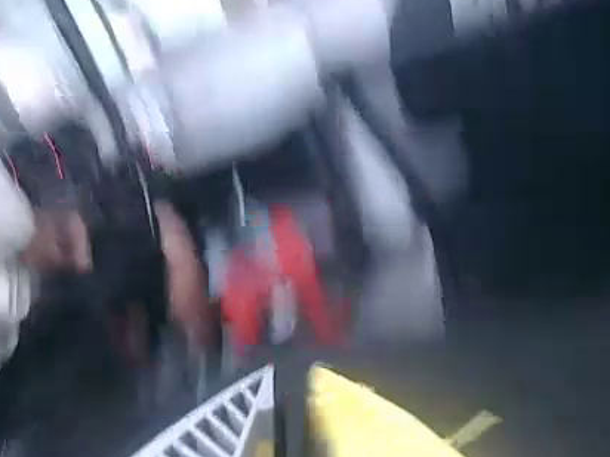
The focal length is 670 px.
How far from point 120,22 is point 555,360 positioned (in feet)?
5.043

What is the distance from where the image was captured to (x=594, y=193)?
679 mm

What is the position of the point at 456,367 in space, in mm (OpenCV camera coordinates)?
(148, 136, 645)

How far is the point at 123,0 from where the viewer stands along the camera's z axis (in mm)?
1798

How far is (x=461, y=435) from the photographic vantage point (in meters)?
0.540

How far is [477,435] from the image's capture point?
20.91 inches

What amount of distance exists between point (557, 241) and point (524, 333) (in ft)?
0.370

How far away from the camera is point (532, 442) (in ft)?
1.636

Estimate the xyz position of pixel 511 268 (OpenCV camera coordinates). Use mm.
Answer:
(234, 45, 751)

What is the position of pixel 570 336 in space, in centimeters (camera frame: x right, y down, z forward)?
(25.5, 10.4, 63.0)

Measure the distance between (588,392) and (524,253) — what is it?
228mm

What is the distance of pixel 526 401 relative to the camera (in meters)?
0.553

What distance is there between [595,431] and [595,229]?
261mm

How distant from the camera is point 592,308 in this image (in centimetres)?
66.7

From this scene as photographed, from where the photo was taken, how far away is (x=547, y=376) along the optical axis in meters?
0.580

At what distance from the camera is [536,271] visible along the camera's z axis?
73.0 cm
